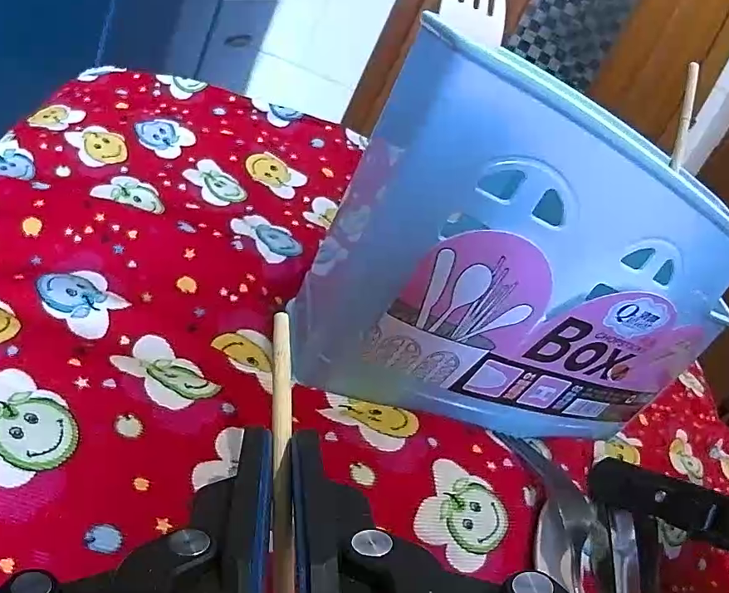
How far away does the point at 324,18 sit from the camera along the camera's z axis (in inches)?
48.53

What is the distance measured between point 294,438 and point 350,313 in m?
0.069

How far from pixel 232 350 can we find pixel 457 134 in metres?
0.119

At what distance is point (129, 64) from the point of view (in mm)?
695

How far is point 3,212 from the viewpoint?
183mm

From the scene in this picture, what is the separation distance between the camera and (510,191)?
0.468 ft

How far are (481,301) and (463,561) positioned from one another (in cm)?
8.8

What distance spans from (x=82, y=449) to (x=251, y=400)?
2.48 inches

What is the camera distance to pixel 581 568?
0.576 feet

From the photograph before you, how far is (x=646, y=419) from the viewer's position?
1.003 feet

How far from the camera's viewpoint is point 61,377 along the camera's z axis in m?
0.138

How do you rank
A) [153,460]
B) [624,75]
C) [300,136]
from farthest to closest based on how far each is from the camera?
[624,75] → [300,136] → [153,460]

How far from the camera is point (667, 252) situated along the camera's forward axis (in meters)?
0.158

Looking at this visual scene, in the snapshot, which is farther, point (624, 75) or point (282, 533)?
point (624, 75)

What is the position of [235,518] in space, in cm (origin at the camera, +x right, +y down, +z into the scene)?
(-2.2, 3.9, 8.3)

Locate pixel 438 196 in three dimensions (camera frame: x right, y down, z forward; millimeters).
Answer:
(22, -29, 145)

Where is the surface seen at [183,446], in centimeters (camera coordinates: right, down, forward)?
(-5.3, 4.5, 14.1)

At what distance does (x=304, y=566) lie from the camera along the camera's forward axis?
74 millimetres

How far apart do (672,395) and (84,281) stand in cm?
40.2

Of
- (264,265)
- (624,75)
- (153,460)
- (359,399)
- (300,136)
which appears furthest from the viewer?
(624,75)

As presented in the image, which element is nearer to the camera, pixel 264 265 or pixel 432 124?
pixel 432 124

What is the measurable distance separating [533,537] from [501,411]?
0.055 meters
